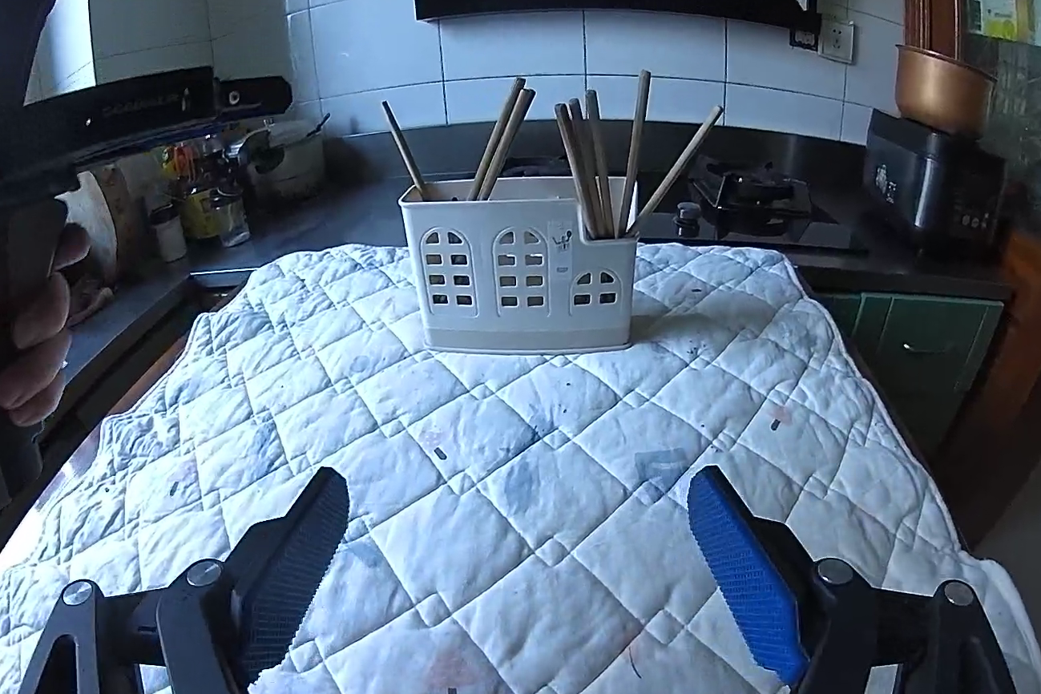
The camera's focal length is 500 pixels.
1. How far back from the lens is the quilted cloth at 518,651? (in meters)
Depth: 0.22 meters.
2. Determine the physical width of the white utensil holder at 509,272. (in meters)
0.19 meters
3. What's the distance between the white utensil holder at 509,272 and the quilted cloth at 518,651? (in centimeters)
About 29 centimeters apart.
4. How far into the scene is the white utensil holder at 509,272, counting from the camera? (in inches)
The white utensil holder at 509,272 sits about 16 inches away.
